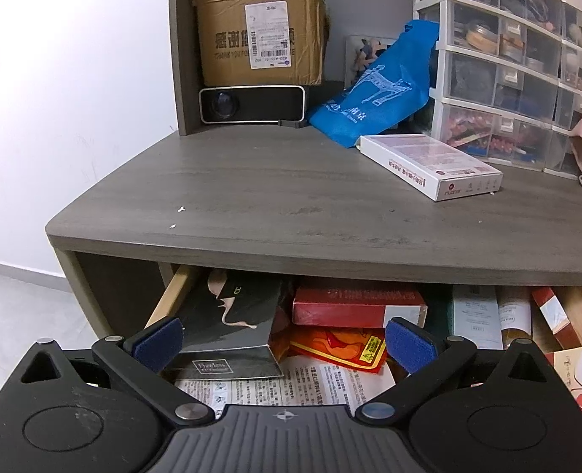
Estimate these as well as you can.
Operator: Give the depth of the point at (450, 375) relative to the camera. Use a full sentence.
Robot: The camera is separated from the point at (450, 375) by 7.0 cm.
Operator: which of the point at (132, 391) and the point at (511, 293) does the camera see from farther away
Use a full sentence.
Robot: Seen from the camera, of the point at (132, 391) and the point at (511, 293) the further one is the point at (511, 293).
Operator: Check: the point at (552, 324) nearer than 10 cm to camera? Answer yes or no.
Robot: no
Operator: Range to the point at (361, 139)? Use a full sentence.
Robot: The distance from the camera to the point at (361, 139) is 42.5 cm.
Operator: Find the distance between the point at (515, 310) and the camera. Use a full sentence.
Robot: The point at (515, 310) appears at a camera distance of 24.9 cm.
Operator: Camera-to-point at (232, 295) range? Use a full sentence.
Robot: The z-distance from the camera to the point at (232, 295) is 25.1 cm.
